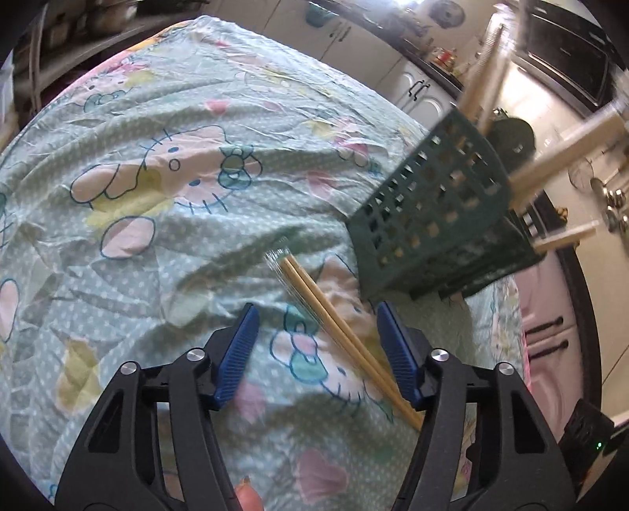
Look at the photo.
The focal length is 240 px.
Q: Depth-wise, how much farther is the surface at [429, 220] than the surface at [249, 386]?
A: 23 millimetres
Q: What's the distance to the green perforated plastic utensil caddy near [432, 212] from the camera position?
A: 121 millimetres
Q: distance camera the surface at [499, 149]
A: 135 millimetres
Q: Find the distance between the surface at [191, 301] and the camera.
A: 104 millimetres
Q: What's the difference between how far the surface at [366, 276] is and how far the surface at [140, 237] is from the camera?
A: 61 millimetres
